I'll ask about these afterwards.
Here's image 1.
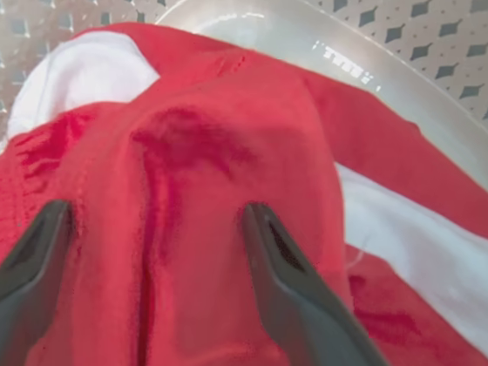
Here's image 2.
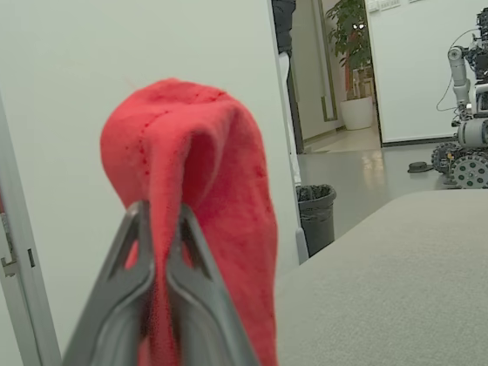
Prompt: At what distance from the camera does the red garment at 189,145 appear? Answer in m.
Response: 0.093 m

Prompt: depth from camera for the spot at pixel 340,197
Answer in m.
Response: 2.892 m

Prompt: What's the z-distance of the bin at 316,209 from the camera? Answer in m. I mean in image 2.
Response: 1.596 m

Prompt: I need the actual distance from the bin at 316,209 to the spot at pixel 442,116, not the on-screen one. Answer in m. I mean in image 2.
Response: 2.708 m

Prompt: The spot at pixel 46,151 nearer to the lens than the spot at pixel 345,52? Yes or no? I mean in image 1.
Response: yes

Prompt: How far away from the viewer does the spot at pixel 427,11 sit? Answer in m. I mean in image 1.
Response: 0.162 m

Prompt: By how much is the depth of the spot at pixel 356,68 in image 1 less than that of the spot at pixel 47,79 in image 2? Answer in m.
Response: 0.560 m

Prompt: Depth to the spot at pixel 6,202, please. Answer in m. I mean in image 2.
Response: 0.684 m

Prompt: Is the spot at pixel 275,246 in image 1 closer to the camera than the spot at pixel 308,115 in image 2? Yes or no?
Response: yes

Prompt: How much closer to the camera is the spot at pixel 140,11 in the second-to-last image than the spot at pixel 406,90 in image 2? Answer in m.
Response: 3.819 m

